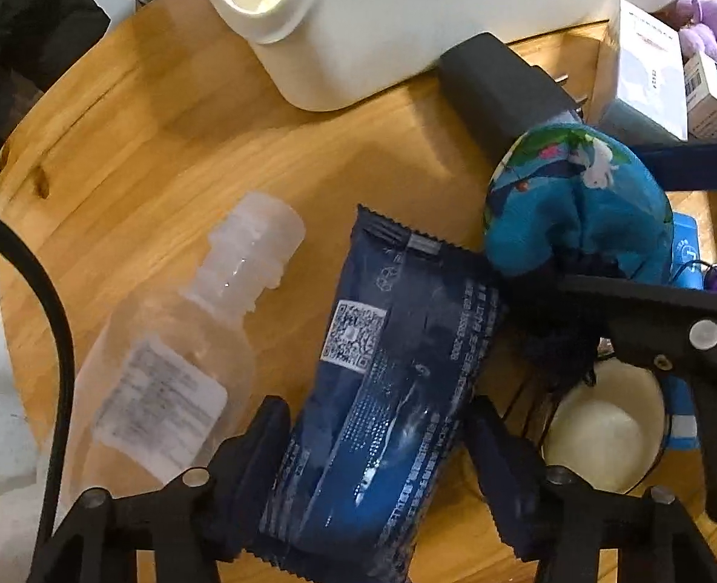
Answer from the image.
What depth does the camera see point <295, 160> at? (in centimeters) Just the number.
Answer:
16.5
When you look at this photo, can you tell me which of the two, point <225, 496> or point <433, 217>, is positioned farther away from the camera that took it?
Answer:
point <433, 217>
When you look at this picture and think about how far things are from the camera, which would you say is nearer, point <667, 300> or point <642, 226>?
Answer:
point <667, 300>
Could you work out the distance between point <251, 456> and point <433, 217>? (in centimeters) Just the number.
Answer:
11.4
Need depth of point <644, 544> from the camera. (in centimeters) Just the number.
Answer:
4.6
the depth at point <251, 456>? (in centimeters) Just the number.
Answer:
8.5
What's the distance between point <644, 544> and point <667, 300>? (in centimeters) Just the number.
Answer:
5.4
